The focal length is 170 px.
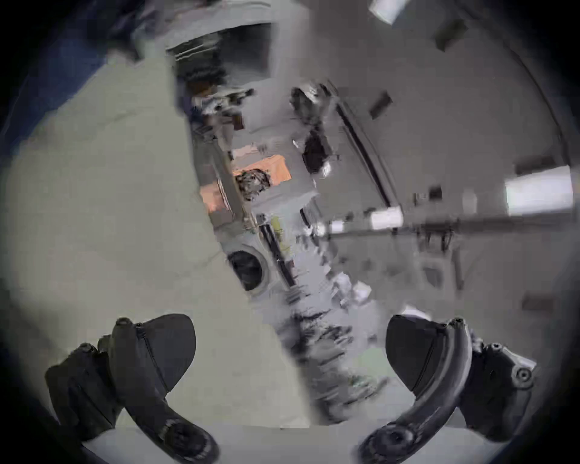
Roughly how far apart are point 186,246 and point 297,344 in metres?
4.202

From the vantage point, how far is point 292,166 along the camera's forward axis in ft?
20.976

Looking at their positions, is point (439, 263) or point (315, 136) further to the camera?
point (315, 136)

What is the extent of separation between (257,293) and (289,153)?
6.191 m

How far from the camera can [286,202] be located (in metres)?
6.380

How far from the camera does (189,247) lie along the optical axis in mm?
478

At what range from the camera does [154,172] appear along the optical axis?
38.3cm

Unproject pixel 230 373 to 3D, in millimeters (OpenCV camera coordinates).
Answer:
(-154, 369, 331)

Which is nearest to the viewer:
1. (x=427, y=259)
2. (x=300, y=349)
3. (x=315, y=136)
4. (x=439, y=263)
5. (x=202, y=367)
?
(x=202, y=367)

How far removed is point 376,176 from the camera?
3.821 metres

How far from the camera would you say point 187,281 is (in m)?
0.384

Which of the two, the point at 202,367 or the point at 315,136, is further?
the point at 315,136

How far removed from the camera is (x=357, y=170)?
6.283m

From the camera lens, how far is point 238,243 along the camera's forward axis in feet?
4.458

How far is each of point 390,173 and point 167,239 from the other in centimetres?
535.0

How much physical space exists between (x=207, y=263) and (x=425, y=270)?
3.868m

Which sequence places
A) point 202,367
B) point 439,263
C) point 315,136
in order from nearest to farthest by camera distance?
1. point 202,367
2. point 439,263
3. point 315,136

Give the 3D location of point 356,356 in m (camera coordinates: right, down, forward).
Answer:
(1.942, 3.632, 3.902)

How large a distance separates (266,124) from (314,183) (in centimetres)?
303.3

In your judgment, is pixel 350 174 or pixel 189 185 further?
pixel 350 174

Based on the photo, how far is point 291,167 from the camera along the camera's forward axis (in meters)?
6.390

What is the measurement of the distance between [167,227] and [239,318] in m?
0.418

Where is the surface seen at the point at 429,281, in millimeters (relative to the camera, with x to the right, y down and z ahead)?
(2929, 1036, 2744)
